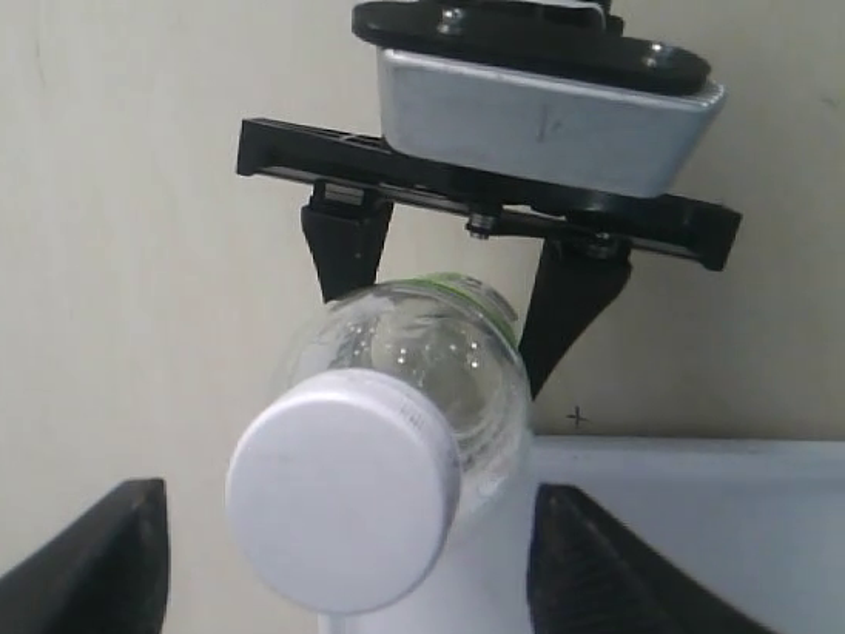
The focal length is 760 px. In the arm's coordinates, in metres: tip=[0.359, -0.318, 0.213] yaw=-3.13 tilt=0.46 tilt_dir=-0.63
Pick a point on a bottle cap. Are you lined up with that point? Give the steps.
Bottle cap: pixel (343, 489)
Where the gripper would land: (364, 533)
Error right in the image ≈ -0.004 m
Error up in the image ≈ 0.006 m
Image right, in the arm's axes = (cos(yaw), sin(yaw)) = (cos(-3.13), sin(-3.13)) = (-1.000, -0.012)
Image up, in the arm's axes = (-sin(yaw), cos(yaw)) = (0.012, -1.000)
Move = error right × image right + error up × image up = -0.004 × (-1.000, -0.012) + 0.006 × (0.012, -1.000) = (0.004, -0.006) m
Goal = tip + move = (0.359, -0.318) + (0.004, -0.006) = (0.363, -0.324) m
Length of the move = √(0.004² + (-0.006)²) = 0.007 m
Lined up (within 0.02 m)? 0.007 < 0.02, so yes
